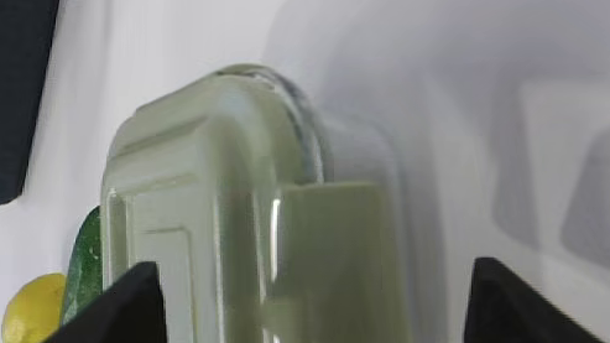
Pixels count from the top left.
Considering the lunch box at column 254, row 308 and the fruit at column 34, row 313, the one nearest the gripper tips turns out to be the lunch box.
